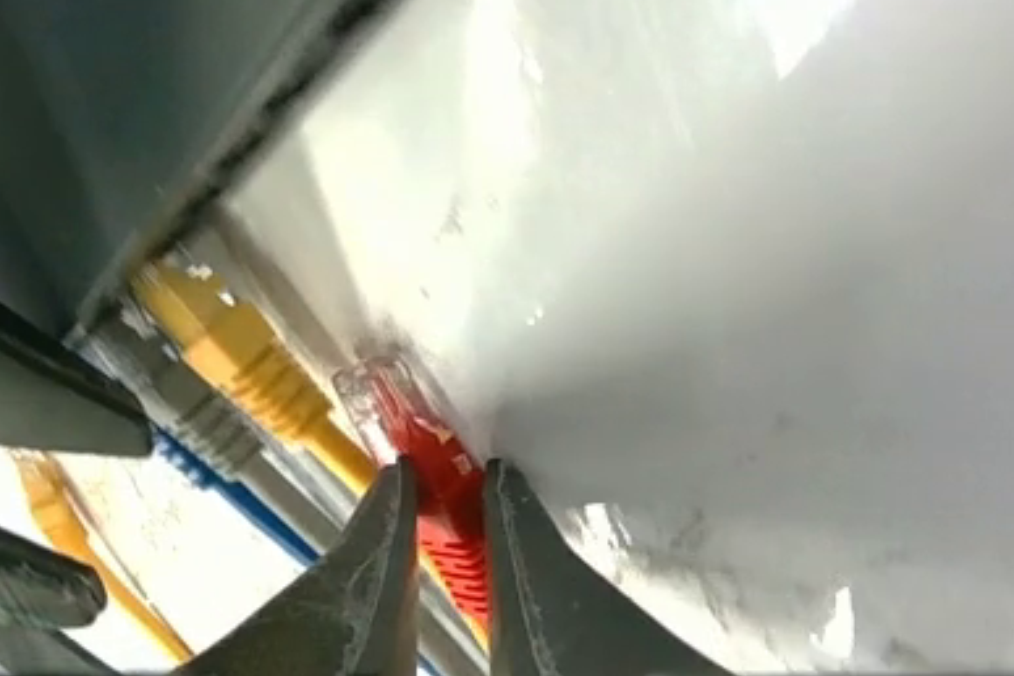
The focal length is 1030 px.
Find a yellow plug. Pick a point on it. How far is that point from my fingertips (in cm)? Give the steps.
Where the fingertips would meet: pixel (453, 492), depth: about 14.9 cm
Yellow plug: pixel (224, 339), depth: about 14.8 cm
Forward = object depth - fingertip depth = 14.8 - 14.9 = -0.1 cm
Right of the fingertips: about -3.3 cm
Down from the fingertips: about -2.2 cm
Total distance = sqrt(forward^2 + right^2 + down^2) = sqrt((-0.1)^2 + (-3.3)^2 + (-2.2)^2) = 4.0 cm
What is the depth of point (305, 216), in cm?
14.2
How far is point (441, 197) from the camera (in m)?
0.123
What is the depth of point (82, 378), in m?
0.159
